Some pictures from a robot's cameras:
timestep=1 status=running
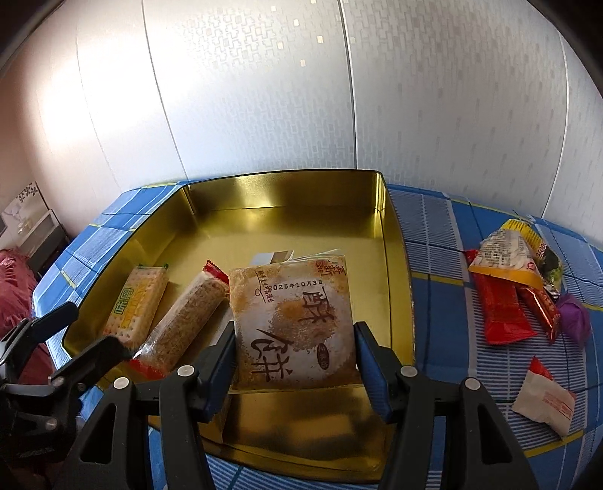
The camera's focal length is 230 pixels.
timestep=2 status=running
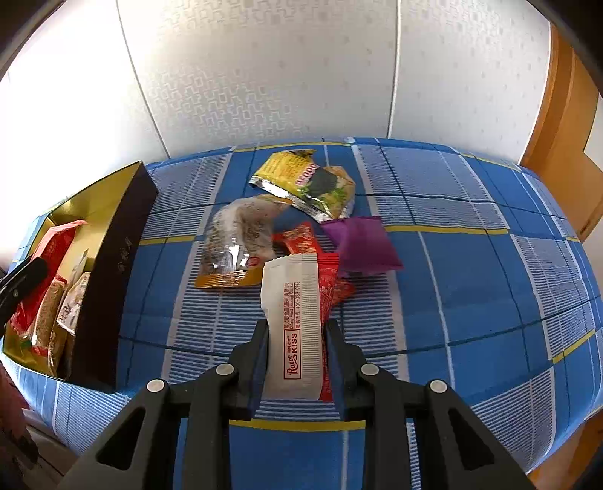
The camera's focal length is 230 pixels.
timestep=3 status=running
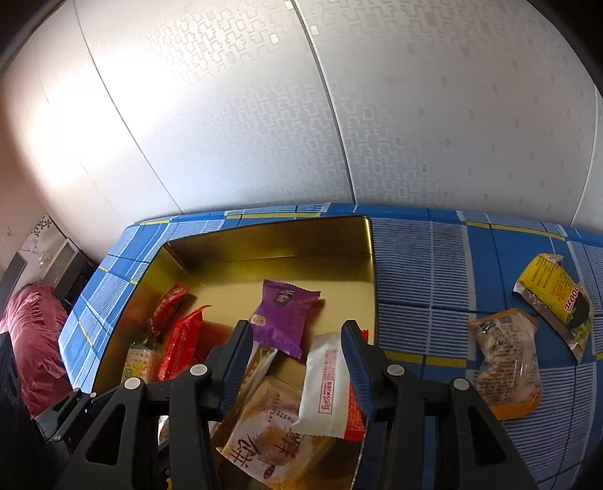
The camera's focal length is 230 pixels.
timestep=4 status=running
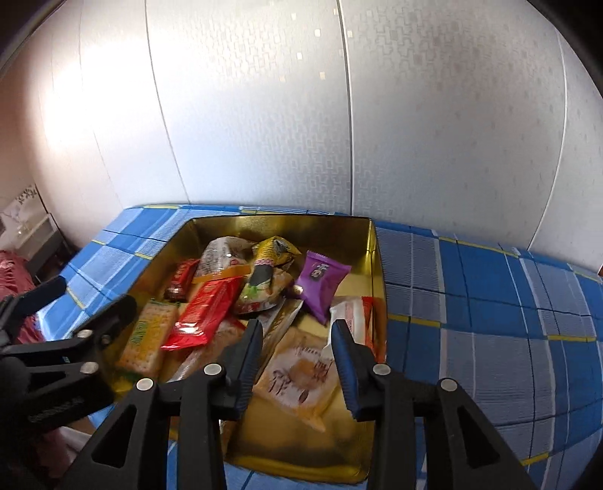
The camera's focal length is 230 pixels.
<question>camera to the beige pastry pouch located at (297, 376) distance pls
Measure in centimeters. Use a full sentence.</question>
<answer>The camera is separated from the beige pastry pouch located at (297, 376) by 18.0 cm.</answer>
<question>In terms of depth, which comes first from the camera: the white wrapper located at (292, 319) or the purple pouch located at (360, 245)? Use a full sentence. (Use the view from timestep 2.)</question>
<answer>Comparing the white wrapper located at (292, 319) and the purple pouch located at (360, 245), the smaller distance from the camera belongs to the white wrapper.</answer>
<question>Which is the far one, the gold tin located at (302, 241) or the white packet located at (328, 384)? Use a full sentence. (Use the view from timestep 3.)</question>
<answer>From the camera's viewpoint, the farther of the gold tin located at (302, 241) and the white packet located at (328, 384) is the gold tin.</answer>
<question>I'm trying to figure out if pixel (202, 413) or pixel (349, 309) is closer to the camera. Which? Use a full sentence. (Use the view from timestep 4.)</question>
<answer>From the camera's viewpoint, the closer of pixel (202, 413) and pixel (349, 309) is pixel (202, 413).</answer>
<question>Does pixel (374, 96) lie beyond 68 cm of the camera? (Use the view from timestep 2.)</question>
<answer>No</answer>
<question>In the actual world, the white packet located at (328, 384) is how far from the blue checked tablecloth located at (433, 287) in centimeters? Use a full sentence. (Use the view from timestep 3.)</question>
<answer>The real-world distance between the white packet located at (328, 384) and the blue checked tablecloth located at (433, 287) is approximately 14.5 cm.</answer>
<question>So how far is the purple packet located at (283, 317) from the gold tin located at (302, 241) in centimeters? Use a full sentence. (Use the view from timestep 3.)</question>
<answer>Going straight from the purple packet located at (283, 317) to the gold tin located at (302, 241) covers 10.3 cm.</answer>
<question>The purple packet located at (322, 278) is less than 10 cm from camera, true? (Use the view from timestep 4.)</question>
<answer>No</answer>
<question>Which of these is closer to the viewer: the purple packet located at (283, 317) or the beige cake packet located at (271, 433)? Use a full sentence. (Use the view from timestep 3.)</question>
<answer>Of the purple packet located at (283, 317) and the beige cake packet located at (271, 433), the one in front from the camera's view is the beige cake packet.</answer>
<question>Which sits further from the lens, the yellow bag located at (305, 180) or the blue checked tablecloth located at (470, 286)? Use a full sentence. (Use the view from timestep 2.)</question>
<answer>Comparing the yellow bag located at (305, 180) and the blue checked tablecloth located at (470, 286), the more distant object is the yellow bag.</answer>
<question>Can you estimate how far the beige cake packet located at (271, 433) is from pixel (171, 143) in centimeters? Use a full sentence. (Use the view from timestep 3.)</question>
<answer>Measured point to point, pixel (171, 143) and the beige cake packet located at (271, 433) are 52.1 cm apart.</answer>
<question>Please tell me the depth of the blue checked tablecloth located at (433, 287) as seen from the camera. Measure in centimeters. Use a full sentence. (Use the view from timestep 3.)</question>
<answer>In camera coordinates, the blue checked tablecloth located at (433, 287) has a depth of 20.7 cm.</answer>
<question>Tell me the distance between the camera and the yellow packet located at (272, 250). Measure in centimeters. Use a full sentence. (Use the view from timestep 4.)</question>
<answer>The yellow packet located at (272, 250) is at a depth of 28.1 cm.</answer>
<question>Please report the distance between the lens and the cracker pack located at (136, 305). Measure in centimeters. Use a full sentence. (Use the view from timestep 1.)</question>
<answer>Seen from the camera, the cracker pack located at (136, 305) lies at a depth of 17.3 cm.</answer>
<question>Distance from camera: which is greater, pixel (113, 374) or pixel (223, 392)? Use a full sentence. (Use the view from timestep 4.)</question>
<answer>Given pixel (113, 374) and pixel (223, 392), the farther one from the lens is pixel (113, 374).</answer>
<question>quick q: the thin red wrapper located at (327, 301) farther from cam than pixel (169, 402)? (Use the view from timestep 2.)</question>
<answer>Yes</answer>
